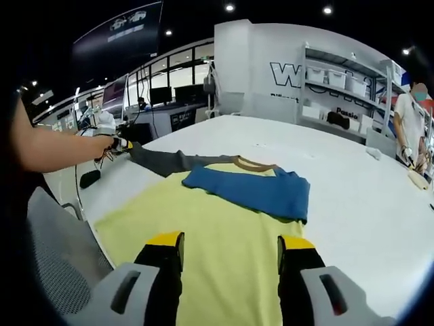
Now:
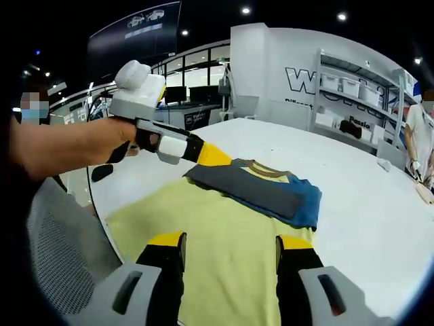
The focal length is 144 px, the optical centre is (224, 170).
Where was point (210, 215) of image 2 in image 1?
[196, 214]
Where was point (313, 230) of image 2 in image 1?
[304, 223]
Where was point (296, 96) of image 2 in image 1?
[282, 91]
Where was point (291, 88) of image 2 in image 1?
[277, 83]
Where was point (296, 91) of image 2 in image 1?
[282, 85]
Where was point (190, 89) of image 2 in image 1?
[176, 89]
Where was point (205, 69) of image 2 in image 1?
[190, 68]
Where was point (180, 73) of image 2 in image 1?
[165, 73]
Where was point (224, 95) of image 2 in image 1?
[210, 93]
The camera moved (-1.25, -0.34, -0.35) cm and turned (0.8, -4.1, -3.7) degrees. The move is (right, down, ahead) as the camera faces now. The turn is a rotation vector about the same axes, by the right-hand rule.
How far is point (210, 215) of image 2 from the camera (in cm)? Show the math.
In image 1: (196, 214)
Lens distortion: small
With the camera's turn undone = (196, 214) rotated by (-0.8, 4.1, 3.7) degrees = (204, 214)
Disparity in x = 204 − 210 = -6 px, too small to triangulate
Estimated depth ≈ 26.5 cm
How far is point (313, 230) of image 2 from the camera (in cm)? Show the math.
In image 1: (304, 223)
Lens distortion: too large to triangulate
Estimated depth ≈ 21.2 cm
